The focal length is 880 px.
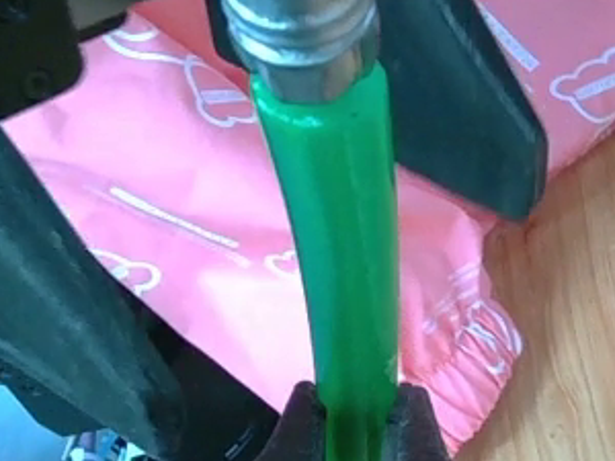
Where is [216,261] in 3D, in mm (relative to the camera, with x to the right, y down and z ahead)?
(-30, 11, 311)

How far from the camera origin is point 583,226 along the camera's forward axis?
0.351 meters

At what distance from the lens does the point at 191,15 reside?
293mm

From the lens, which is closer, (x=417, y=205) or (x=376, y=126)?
(x=376, y=126)

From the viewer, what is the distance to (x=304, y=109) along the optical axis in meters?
0.086

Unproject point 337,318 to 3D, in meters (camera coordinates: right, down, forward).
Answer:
(0.004, 0.011, 0.105)

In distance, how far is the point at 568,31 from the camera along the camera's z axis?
1.101ft

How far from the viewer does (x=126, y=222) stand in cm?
31.0

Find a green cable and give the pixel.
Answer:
(351, 244)

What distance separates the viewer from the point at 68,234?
9.7 centimetres

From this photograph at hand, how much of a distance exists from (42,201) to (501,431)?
251mm

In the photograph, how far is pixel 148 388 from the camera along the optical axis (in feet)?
0.314

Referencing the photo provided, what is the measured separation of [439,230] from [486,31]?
0.645 ft

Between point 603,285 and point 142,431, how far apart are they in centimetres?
26.0

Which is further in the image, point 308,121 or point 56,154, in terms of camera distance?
point 56,154

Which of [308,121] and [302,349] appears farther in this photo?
[302,349]

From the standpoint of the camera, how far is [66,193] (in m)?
0.310

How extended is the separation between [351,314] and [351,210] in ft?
0.053
